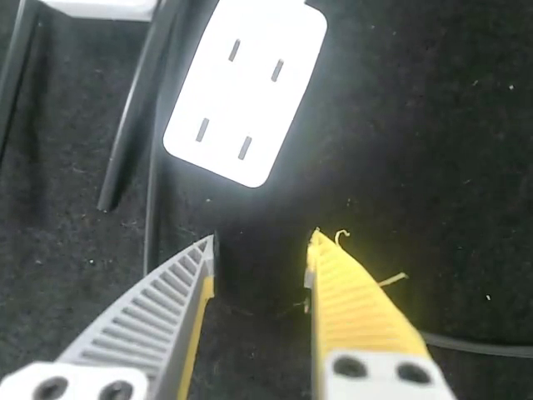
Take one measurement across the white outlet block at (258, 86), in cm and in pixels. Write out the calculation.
Physical size ≈ 2.9 cm
Opposite edges: (193, 60), (299, 103)
Size in the image = √((299 − 193)² + (103 − 60)²) = 114 px
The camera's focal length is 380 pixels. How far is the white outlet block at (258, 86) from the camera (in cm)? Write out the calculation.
Depth = focal length × physical size / size in the image = 380 × 2.9 / 114 = 9.7 cm
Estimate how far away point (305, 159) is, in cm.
12.4
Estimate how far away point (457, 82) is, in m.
0.122
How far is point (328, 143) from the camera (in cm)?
12.3
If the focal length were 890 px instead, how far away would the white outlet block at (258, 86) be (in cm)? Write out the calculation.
Depth = focal length × physical size / size in the image = 890 × 2.9 / 114 = 22.6 cm
